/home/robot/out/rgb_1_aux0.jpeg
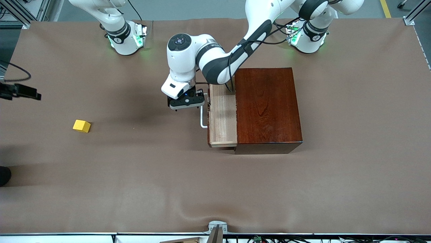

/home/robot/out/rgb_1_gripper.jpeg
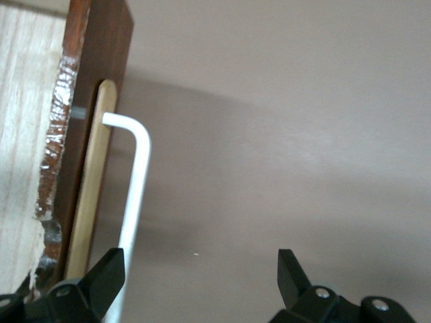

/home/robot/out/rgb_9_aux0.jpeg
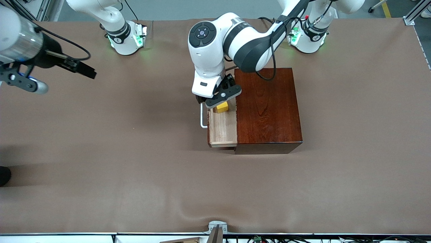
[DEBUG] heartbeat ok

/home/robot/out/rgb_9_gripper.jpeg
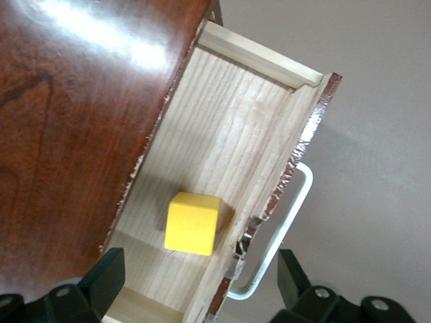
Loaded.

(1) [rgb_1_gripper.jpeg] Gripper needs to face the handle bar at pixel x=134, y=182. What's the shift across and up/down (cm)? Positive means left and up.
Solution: [4.1, 5.1]
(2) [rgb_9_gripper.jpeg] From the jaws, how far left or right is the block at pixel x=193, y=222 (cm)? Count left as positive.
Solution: 1.4
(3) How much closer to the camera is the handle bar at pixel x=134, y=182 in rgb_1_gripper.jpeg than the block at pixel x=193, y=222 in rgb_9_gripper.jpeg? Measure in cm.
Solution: 9.4
